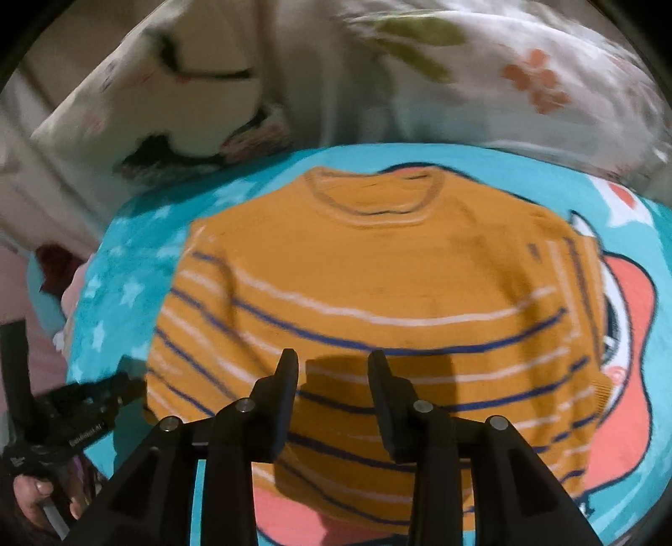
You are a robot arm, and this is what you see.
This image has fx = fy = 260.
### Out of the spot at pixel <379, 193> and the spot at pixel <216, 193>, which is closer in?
The spot at pixel <379, 193>.

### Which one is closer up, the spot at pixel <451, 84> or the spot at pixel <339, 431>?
The spot at pixel <339, 431>.

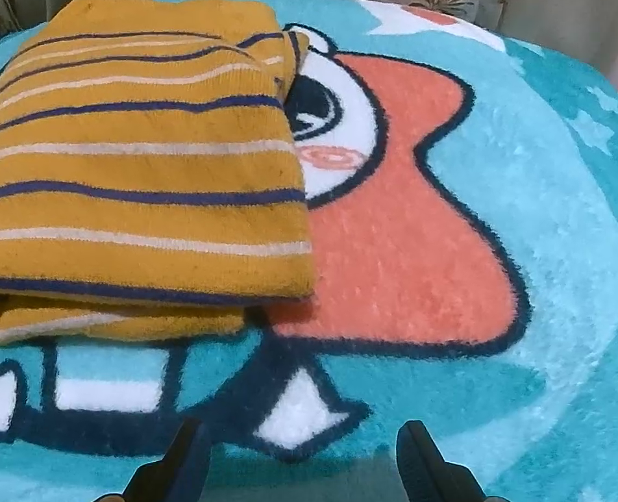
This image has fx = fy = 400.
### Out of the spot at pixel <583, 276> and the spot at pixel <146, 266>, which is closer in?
The spot at pixel <146, 266>.

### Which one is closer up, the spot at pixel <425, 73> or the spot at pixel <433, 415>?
The spot at pixel <433, 415>.

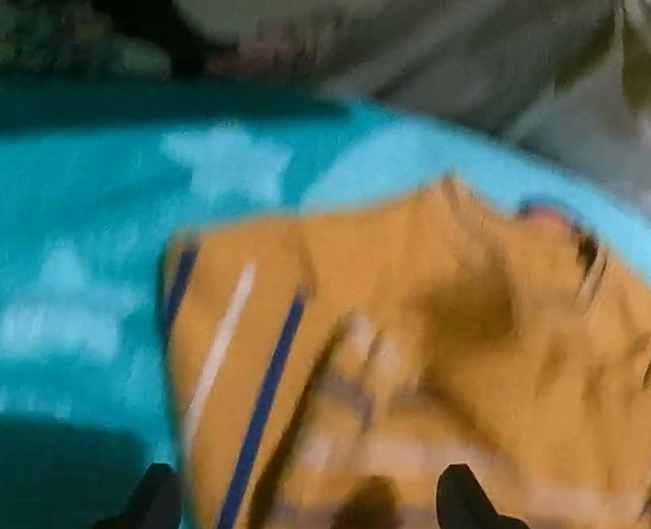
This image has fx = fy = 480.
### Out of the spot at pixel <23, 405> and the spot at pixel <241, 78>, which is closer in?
The spot at pixel <23, 405>.

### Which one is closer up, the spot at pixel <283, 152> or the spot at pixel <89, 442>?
The spot at pixel <89, 442>.

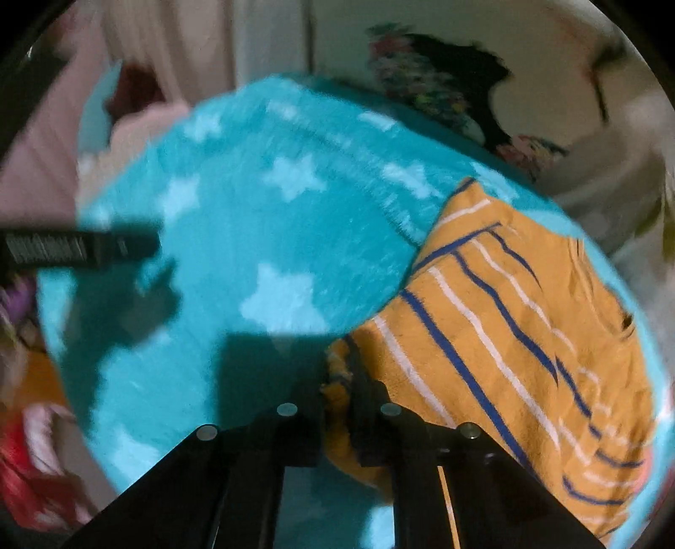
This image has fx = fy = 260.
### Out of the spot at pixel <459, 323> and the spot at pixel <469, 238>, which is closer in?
The spot at pixel <459, 323>.

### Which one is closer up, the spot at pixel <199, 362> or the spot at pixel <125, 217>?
The spot at pixel <199, 362>.

